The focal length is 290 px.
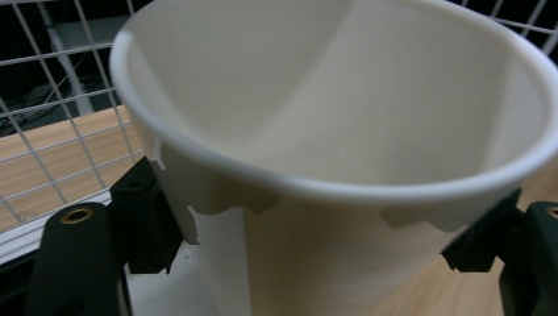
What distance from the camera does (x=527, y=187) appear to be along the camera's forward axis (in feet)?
0.816

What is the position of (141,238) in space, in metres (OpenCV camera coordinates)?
(-0.036, 0.021, 0.075)

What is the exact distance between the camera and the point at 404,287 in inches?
6.84

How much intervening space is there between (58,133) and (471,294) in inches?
14.26

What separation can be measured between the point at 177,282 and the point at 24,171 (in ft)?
0.578

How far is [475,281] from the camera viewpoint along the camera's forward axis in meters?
0.180

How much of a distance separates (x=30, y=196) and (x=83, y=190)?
0.119 feet

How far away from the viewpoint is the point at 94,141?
270mm

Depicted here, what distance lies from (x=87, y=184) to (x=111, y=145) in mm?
53

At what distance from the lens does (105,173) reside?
237mm

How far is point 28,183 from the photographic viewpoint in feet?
0.738

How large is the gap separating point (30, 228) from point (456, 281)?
0.276m

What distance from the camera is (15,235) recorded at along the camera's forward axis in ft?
0.594

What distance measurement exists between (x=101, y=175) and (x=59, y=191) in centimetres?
3.0

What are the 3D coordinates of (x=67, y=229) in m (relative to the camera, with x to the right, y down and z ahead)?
(-0.047, 0.016, 0.063)

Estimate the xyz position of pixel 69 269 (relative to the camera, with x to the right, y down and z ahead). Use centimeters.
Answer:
(-4.0, 2.1, 5.4)

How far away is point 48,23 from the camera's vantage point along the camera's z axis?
138.1 cm

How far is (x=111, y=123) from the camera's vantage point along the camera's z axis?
29.3 centimetres

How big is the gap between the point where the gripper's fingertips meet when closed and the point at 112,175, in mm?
191
